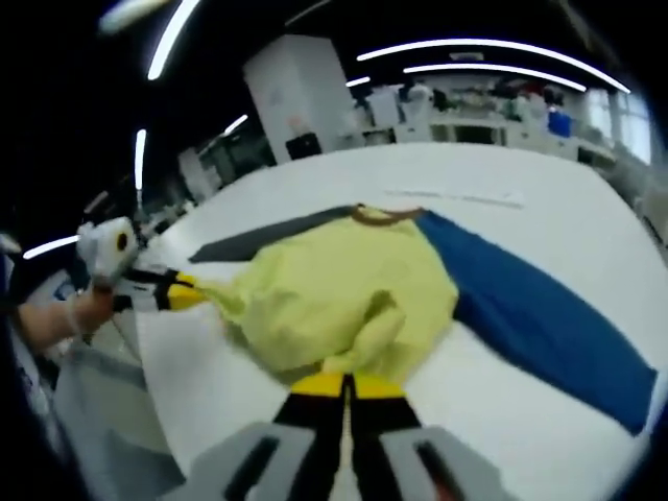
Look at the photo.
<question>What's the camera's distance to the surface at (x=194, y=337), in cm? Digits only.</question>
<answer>25.8</answer>
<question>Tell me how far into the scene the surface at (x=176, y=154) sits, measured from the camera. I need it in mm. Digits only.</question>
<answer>3538</answer>
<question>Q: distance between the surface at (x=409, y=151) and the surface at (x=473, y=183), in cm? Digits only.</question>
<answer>42.6</answer>
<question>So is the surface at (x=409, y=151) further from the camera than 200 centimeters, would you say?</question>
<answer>No</answer>
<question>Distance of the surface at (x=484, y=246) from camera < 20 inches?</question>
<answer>Yes</answer>
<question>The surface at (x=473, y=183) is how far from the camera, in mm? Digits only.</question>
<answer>389</answer>
